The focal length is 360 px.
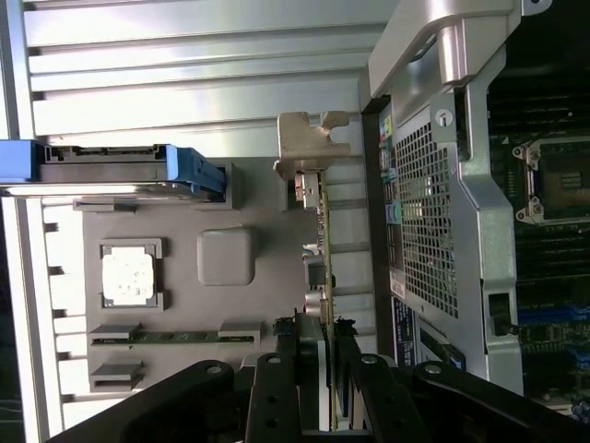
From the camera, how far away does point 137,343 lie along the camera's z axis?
30.2cm

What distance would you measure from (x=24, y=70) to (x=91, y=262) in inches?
7.33

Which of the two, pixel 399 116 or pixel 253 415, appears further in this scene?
pixel 399 116

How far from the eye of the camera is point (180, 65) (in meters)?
0.329

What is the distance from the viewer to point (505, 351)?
0.549ft

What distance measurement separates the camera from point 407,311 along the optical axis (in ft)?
1.043

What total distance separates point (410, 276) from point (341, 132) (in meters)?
0.144

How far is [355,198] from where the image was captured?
0.333 metres

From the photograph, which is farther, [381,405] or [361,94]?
[361,94]

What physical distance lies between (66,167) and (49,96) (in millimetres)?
212

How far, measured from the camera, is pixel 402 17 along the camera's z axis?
7.80 inches

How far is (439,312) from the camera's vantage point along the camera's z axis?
0.718 feet

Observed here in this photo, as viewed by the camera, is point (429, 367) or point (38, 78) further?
point (38, 78)

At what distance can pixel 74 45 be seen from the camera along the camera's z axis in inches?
12.94

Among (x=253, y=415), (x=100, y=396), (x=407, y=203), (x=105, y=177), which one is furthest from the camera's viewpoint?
(x=100, y=396)

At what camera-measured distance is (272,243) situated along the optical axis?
12.90 inches

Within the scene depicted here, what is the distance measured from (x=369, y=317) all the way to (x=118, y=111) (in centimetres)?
29.9

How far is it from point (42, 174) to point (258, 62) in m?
0.217

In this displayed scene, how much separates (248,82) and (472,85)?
0.209 metres

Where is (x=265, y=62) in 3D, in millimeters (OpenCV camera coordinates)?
(-26, -149, 329)

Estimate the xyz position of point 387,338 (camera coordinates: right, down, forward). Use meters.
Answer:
(0.083, 0.099, 0.321)

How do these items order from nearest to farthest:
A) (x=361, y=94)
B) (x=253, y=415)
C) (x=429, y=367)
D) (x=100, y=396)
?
(x=253, y=415)
(x=429, y=367)
(x=361, y=94)
(x=100, y=396)

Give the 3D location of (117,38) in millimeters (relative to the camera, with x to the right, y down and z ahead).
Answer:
(-161, -171, 328)
